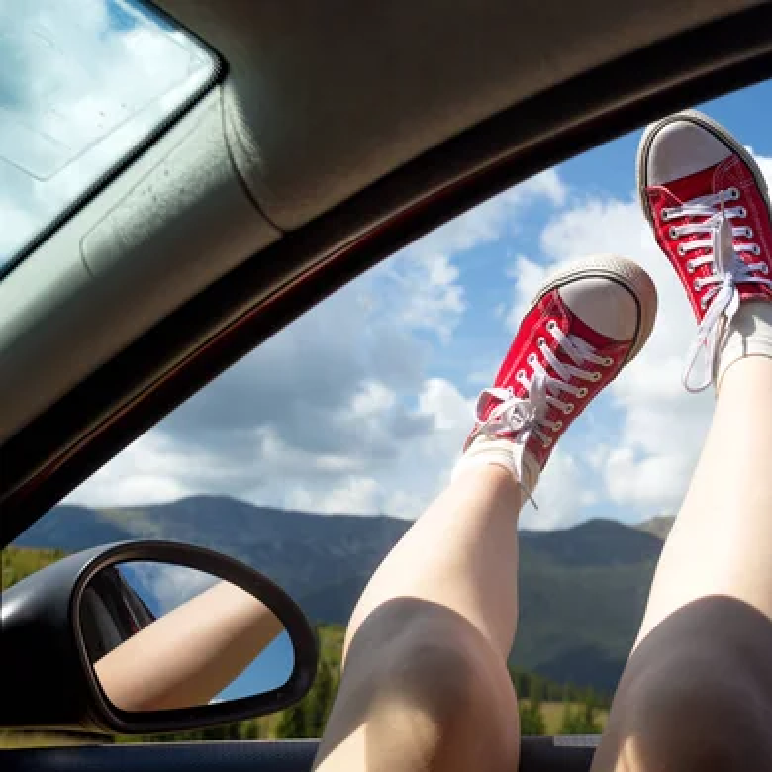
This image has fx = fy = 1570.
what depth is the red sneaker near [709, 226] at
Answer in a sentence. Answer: The red sneaker near [709, 226] lies at roughly 139.5 cm from the camera.
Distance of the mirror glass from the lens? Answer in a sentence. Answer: The distance from the camera to the mirror glass is 101.4 cm.
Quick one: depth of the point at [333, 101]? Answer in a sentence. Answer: The camera is separated from the point at [333, 101] by 87.3 cm.
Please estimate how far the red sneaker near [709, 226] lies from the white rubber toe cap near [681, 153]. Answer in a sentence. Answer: In the real scene, the red sneaker near [709, 226] and the white rubber toe cap near [681, 153] are separated by 9.0 cm, point to point.
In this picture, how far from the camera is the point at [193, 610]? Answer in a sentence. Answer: From where the picture was taken, the point at [193, 610] is about 101.8 cm away.
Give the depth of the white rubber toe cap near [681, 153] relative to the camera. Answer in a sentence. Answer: The camera sees the white rubber toe cap near [681, 153] at a depth of 133.0 cm.
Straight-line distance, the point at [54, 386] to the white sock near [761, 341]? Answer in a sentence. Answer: The point at [54, 386] and the white sock near [761, 341] are 55.8 cm apart.
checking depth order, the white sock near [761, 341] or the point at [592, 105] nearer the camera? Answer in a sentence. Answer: Between the point at [592, 105] and the white sock near [761, 341], the nearer to the camera turns out to be the point at [592, 105].
